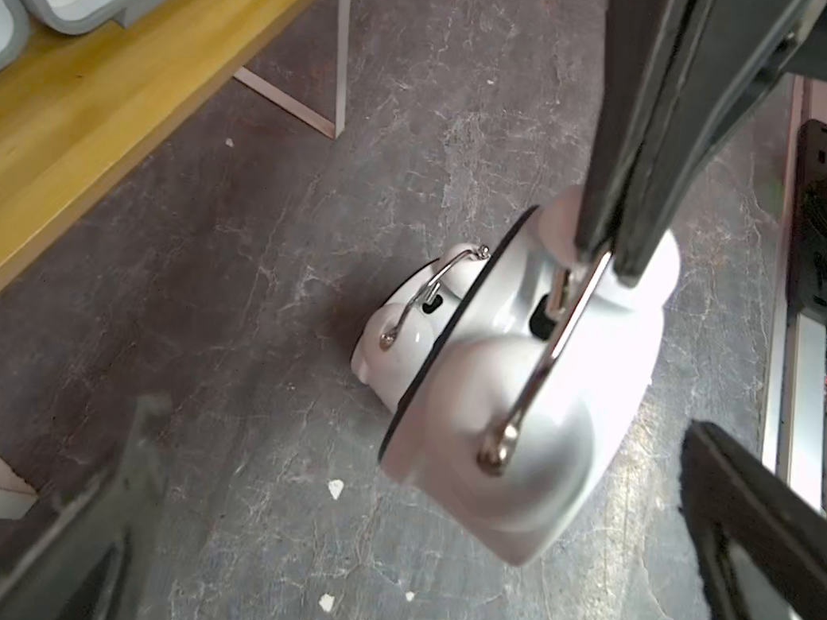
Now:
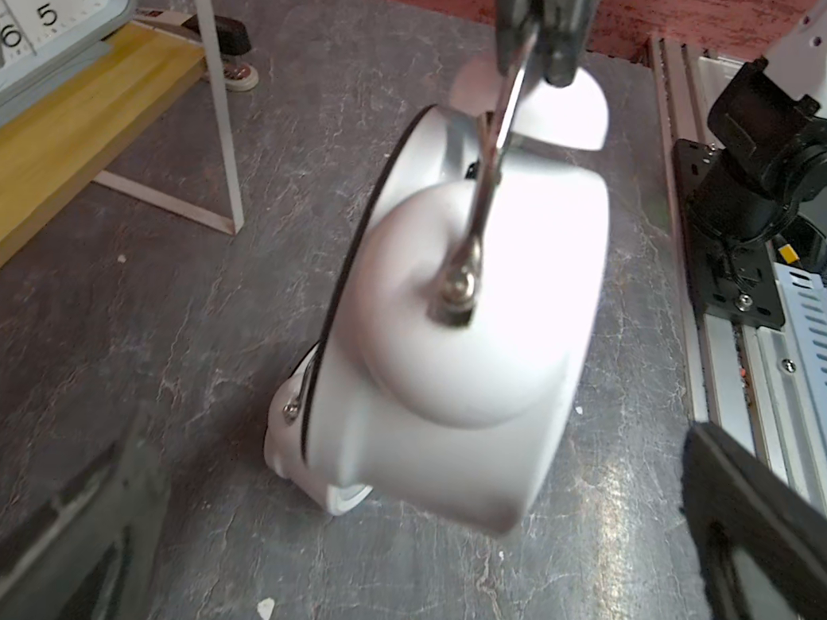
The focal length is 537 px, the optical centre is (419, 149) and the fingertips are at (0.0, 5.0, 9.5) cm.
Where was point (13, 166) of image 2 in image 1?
[154, 60]
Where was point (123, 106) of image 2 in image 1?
[256, 10]
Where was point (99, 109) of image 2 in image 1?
[233, 10]
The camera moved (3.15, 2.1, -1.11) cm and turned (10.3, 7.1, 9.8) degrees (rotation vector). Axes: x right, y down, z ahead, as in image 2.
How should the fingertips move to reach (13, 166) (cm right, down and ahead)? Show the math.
In image 1: (154, 60)
Lens distortion: small
Corrected for the turn = (154, 60) rotated by (-10.3, -7.1, -9.8) degrees = (64, 209)
Parallax in x = 64 - 13 = 51 px
Pixels from centre = 64 - 419 = -355 px
Depth = (focal length · move right - pixels from centre · move ahead) / parallax = (537 · 3.15 - (-355) · (-1.11)) / 51 = (1691.55 - 394.05) / 51 = 1297.5 / 51 = 25.4 cm
Right of the camera ≈ -19.3 cm
Down from the camera ≈ 0.7 cm
From the fingertips = (right, down, depth) - fingertips = (-19.3, 0.7, 25.4) - (0.0, 5.0, 9.5) = (-19.3, -4.3, 15.9) cm
Between the fingers? no
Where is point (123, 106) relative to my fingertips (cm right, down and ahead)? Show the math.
In image 1: (256, 10)
Lens distortion: small
Corrected for the turn = (256, 10) rotated by (-10.3, -7.1, -9.8) degrees = (172, 141)
Parallax in x = 172 - 123 = 49 px
Pixels from centre = 172 - 419 = -247 px
Depth = (focal length · move right - pixels from centre · move ahead) / parallax = (537 · 3.15 - (-247) · (-1.11)) / 49 = (1691.55 - 274.17) / 49 = 1417.38 / 49 = 28.9 cm
Right of the camera = (x - centre x) · depth / focal length = (123 - 419) · 28.9 / 537 = -15.9 cm
Down from the camera = (y - centre y) · depth / focal length = (106 - 149) · 28.9 / 537 = -2.3 cm
From the fingertips = (right, down, depth) - fingertips = (-15.9, -2.3, 28.9) - (0.0, 5.0, 9.5) = (-15.9, -7.3, 19.4) cm
Between the fingers? no
